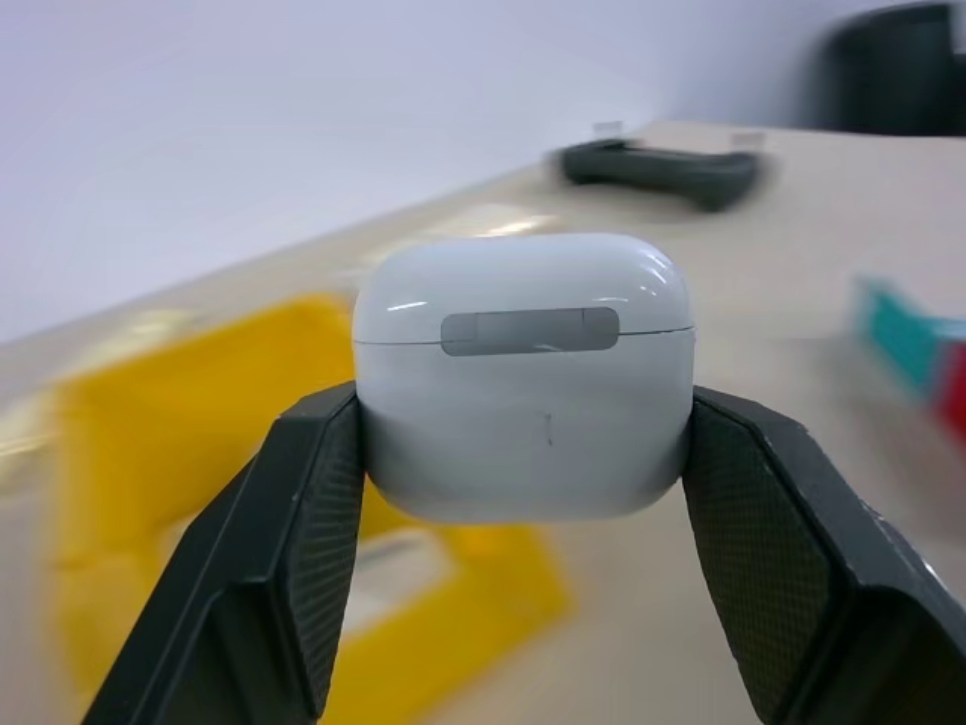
Could you tell me the width of the white case at column 524, row 391? 5 cm.
Please tell me the depth of the white case at column 524, row 391 as seen from the camera. 9 cm.
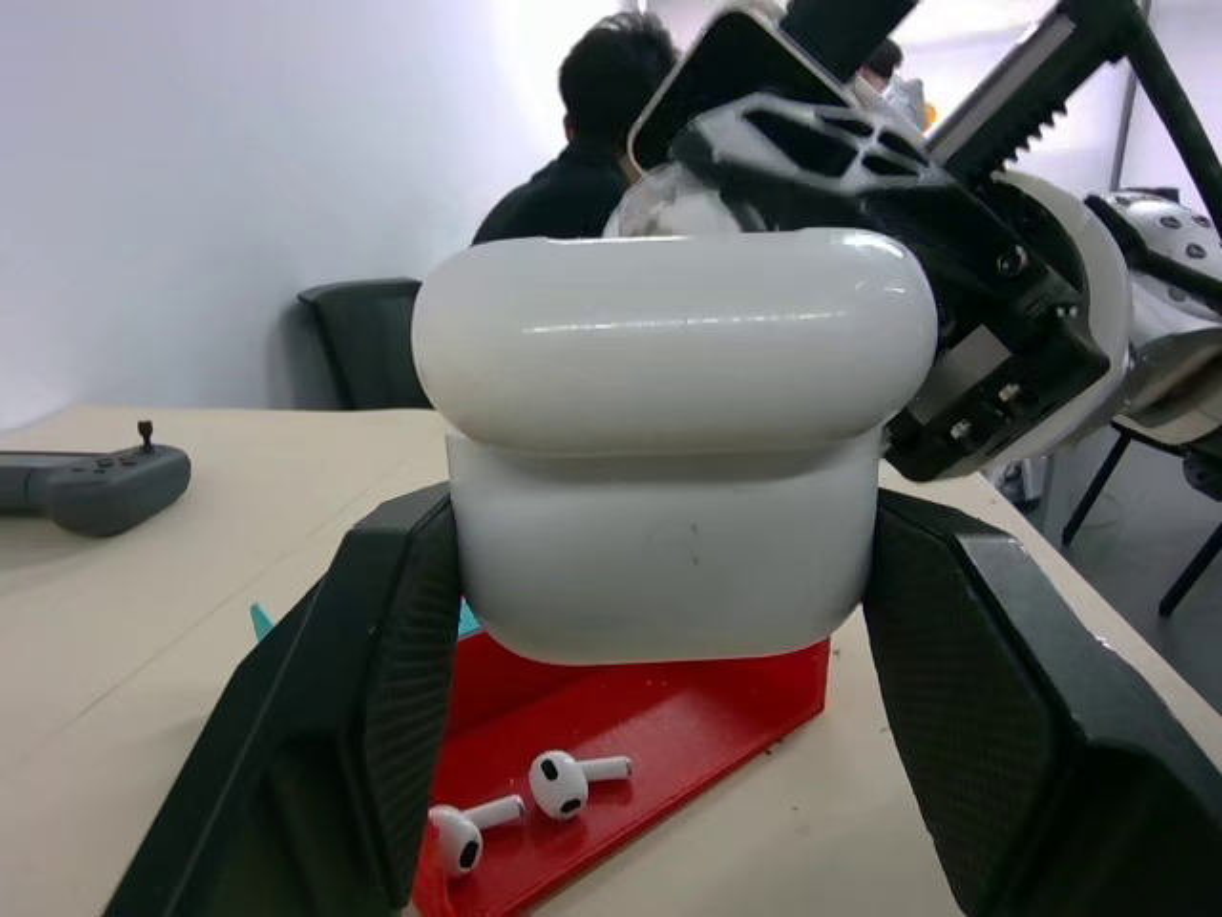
Could you tell me the width of the case at column 667, row 440? 5 cm.
Please tell me the depth of the case at column 667, row 440 as seen from the camera. 8 cm.
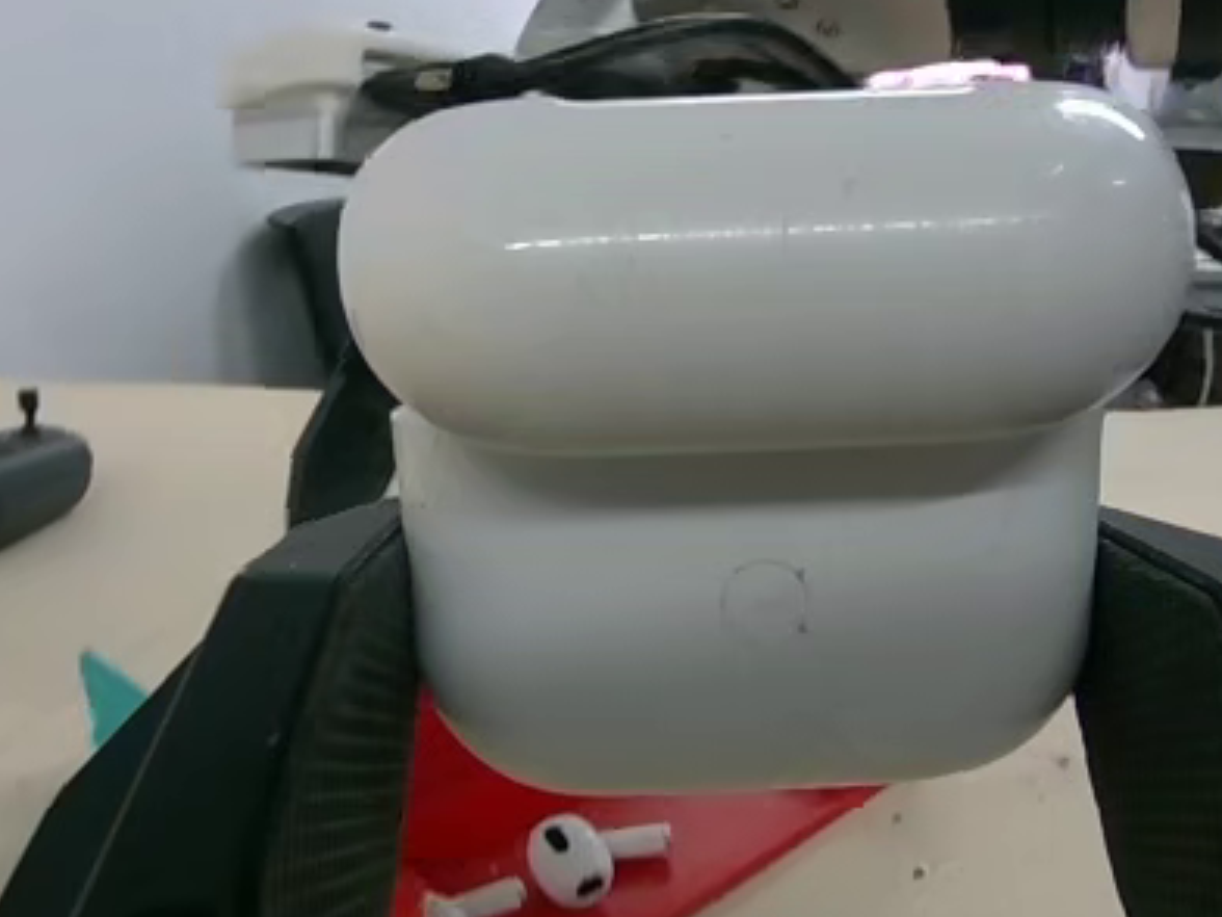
Please tell me the depth of the white case at column 762, row 460 as seen from the camera. 8 cm.
